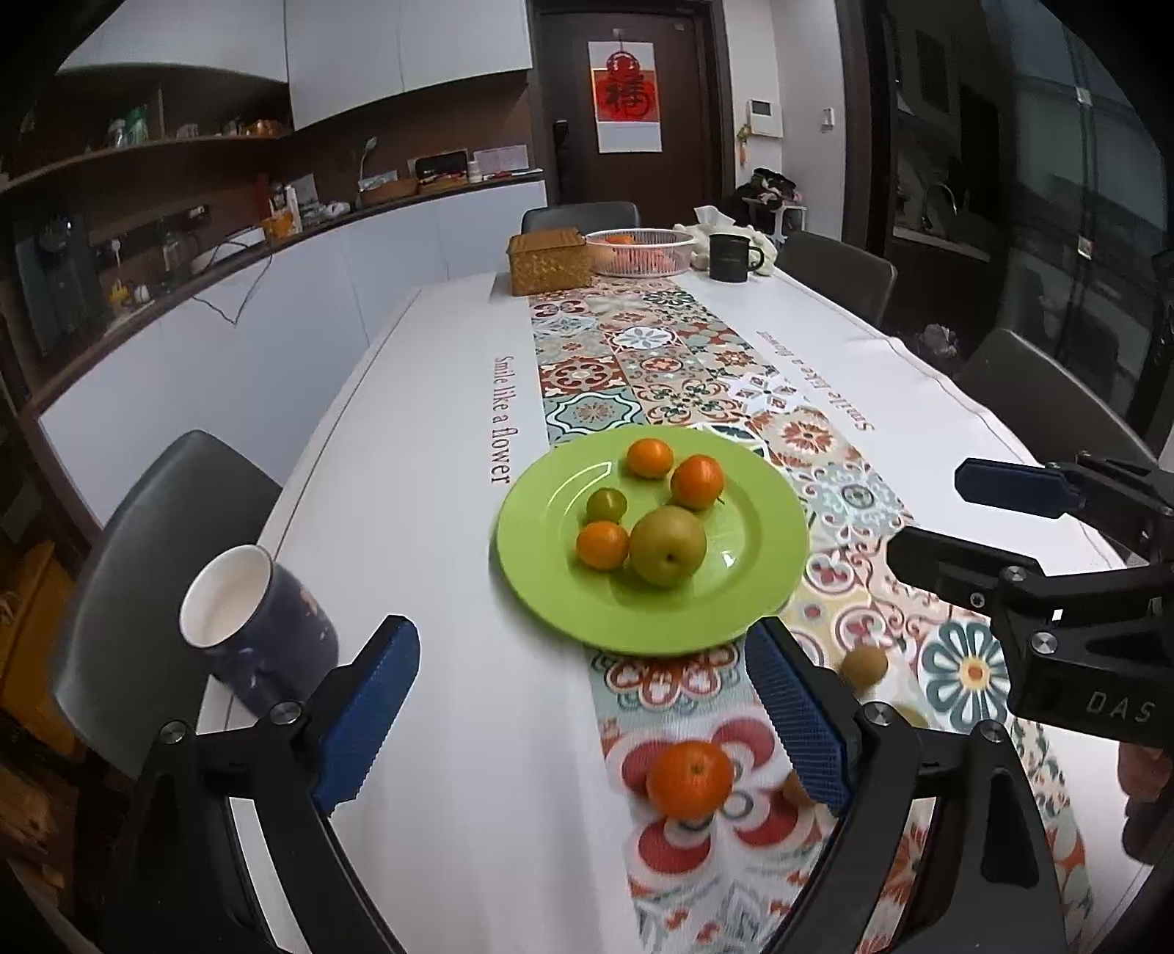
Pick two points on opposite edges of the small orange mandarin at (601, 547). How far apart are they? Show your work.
Actual span ≈ 3.1 cm
Edges: (600, 571), (603, 521)
Span in pixels = √((603 - 600)² + (571 - 521)²) = 50 px
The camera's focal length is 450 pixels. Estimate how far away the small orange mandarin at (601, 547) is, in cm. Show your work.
Distance = focal length · actual span / span in pixels = 450 · 3.1 / 50 = 27.9 cm
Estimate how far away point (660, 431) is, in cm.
38.7
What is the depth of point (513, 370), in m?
0.555
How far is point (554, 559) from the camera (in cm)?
30.2
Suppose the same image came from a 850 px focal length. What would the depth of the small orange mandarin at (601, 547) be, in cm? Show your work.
Distance = focal length · actual span / span in pixels = 850 · 3.1 / 50 = 52.7 cm
